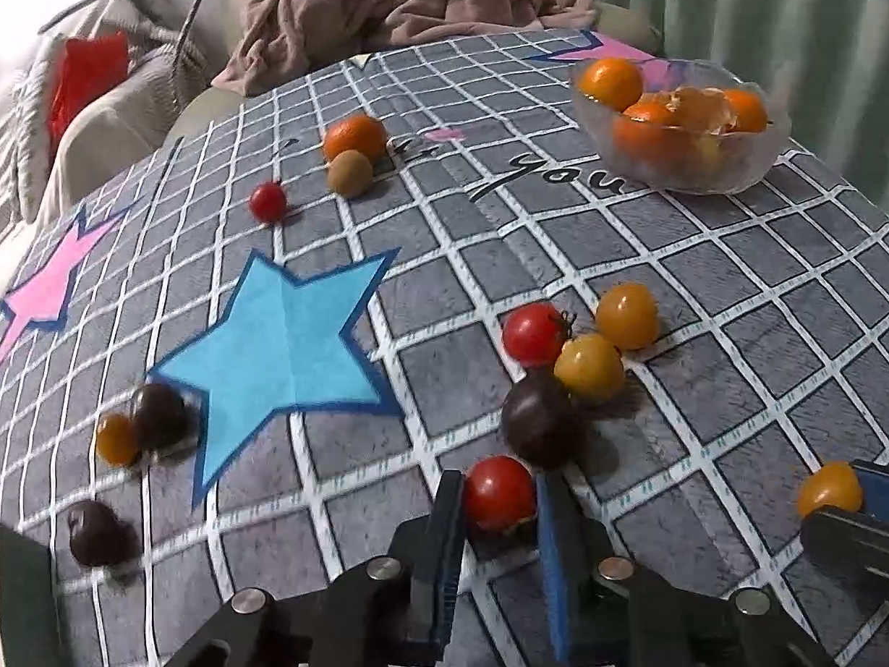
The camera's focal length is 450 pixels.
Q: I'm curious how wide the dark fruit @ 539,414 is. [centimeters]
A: I'd say 2.2cm.
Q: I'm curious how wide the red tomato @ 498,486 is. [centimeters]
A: I'd say 1.9cm.
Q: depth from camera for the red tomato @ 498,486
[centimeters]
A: Roughly 11.2cm from the viewpoint.
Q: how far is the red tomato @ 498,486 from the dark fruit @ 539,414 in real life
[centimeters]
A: ~2.4cm
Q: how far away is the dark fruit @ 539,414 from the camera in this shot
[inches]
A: It's about 4.9in away.
